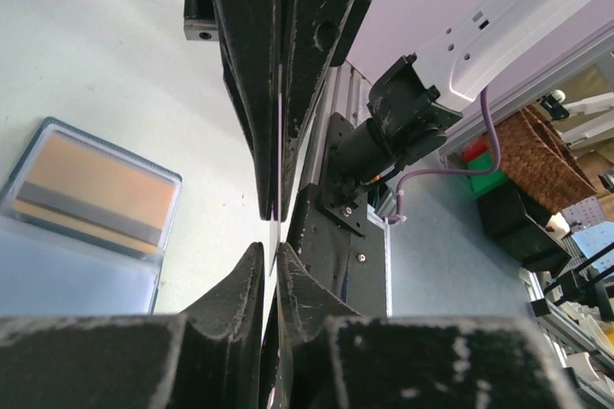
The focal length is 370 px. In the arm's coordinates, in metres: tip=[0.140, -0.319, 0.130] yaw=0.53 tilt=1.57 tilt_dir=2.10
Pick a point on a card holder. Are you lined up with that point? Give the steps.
Card holder: at (62, 255)
Where the gripper would land if lowered vertically: (156, 335)
Error right in the picture ≈ -0.066 m
Error up in the picture ≈ 0.029 m
Picture right, in the arm's axes = (cos(yaw), sin(yaw)) = (cos(0.53), sin(0.53)) = (0.863, 0.506)
Picture up, in the arm's axes = (-sin(yaw), cos(yaw)) = (-0.506, 0.863)
Move = error right * picture right + error up * picture up = -0.066 * (0.863, 0.506) + 0.029 * (-0.506, 0.863) = (-0.072, -0.008) m
New position = tip + move = (0.140, -0.319) + (-0.072, -0.008) = (0.068, -0.327) m
Length of the move = sqrt((-0.072)^2 + (-0.008)^2) = 0.072 m
Lined up (within 0.02 m)? 0.072 >= 0.02, so no
